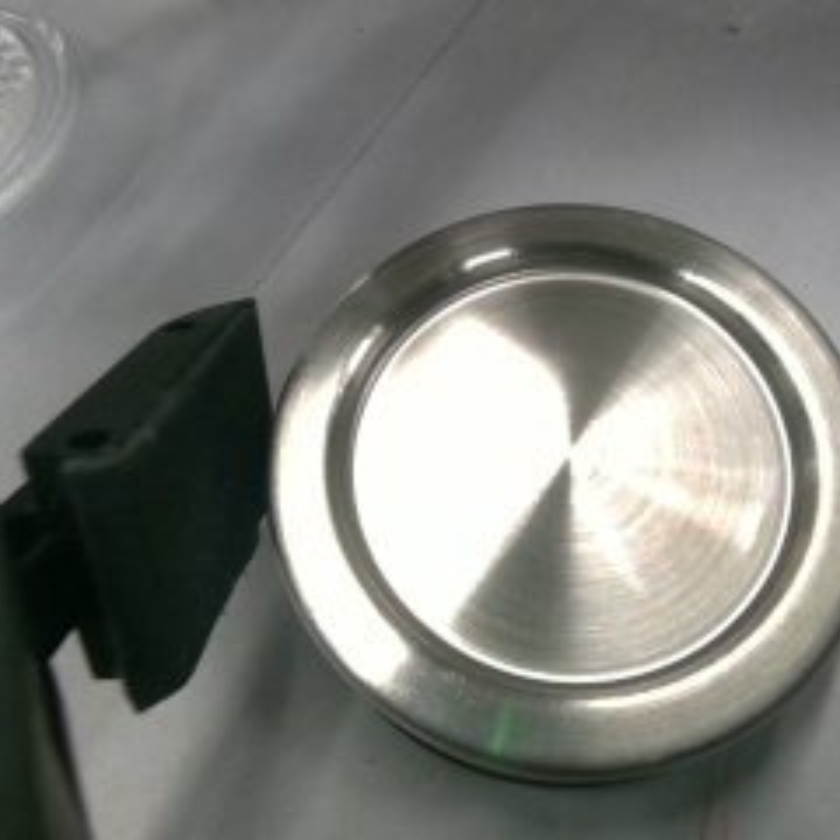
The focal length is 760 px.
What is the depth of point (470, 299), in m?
0.097
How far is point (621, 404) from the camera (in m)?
0.085
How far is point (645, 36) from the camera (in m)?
0.143
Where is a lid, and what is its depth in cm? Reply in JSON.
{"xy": [572, 474], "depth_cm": 8.2}
